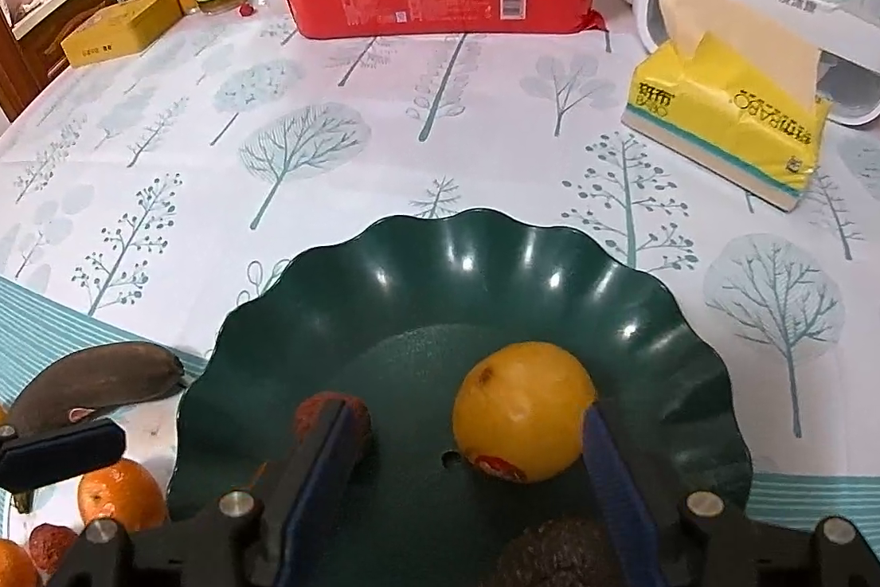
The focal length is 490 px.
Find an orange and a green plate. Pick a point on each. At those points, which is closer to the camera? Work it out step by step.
Orange: at (522, 403), depth ≈ 15.9 cm
Green plate: at (385, 317), depth ≈ 23.5 cm
Comparison: 15.9 < 23.5
Closer: orange
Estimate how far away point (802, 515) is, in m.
0.170
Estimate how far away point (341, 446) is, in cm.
10.3
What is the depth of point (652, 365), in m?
0.204
